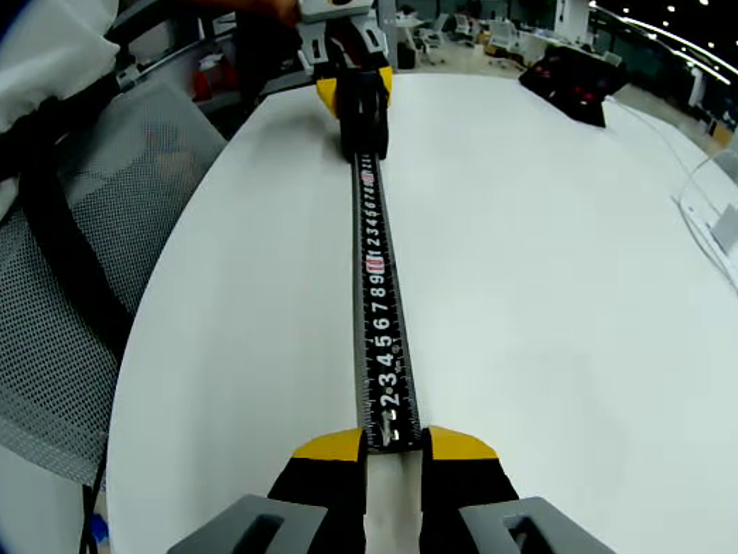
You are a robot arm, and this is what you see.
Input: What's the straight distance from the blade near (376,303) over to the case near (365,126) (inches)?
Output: It comes to 6.8 in.
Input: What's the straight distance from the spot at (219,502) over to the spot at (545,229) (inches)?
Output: It comes to 10.9 in.
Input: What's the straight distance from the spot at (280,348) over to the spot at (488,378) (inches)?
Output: It comes to 4.5 in.
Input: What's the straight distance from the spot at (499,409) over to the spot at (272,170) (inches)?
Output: It comes to 10.8 in.
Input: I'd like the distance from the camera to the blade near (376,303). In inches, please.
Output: It's 6.3 in away.
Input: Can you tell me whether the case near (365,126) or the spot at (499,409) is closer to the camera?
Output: That would be the spot at (499,409).
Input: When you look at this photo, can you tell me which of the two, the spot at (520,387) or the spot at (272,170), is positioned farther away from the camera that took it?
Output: The spot at (272,170) is deeper.
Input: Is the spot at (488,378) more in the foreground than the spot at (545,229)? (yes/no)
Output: yes
